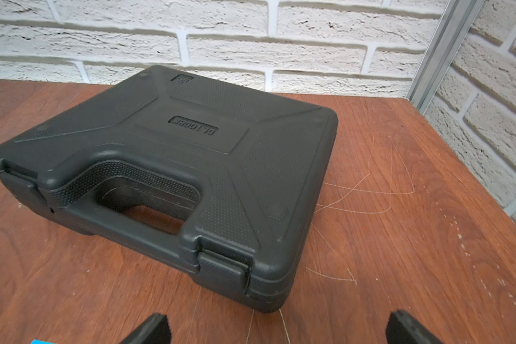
Operator: The black case at (x=212, y=151): how wide? Reply in plain English.
Robot: The true width of the black case at (x=212, y=151) is 0.222 m.
